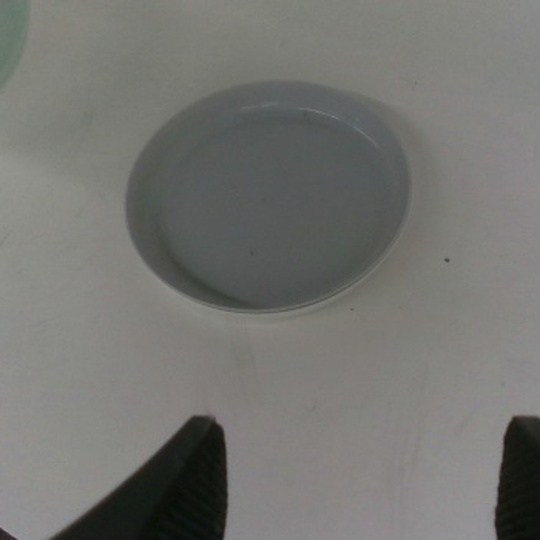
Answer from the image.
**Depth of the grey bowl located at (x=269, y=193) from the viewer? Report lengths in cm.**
Approx. 46.7 centimeters.

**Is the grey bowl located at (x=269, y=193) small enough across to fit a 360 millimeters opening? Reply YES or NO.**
YES.

